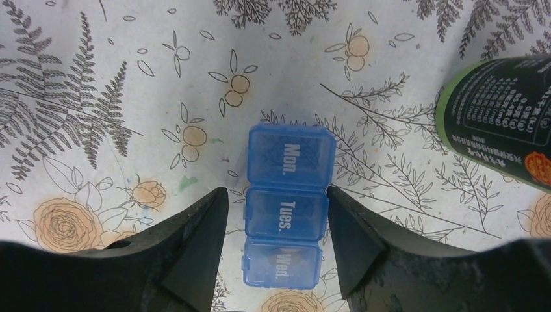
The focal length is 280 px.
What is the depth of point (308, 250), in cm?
14.1
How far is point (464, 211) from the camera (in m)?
0.159
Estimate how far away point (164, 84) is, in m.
0.142
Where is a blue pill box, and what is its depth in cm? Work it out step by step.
Location: (280, 263)
Endpoints: (242, 261), (319, 267)
Span in pixels = √((319 − 242)² + (267 − 261)²) = 77 px
True span ≈ 4.0 cm
Depth = focal length × true span ÷ span in pixels = 280 × 4.0 ÷ 77 = 14.5 cm
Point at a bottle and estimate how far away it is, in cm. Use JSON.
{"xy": [494, 102], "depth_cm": 10.4}
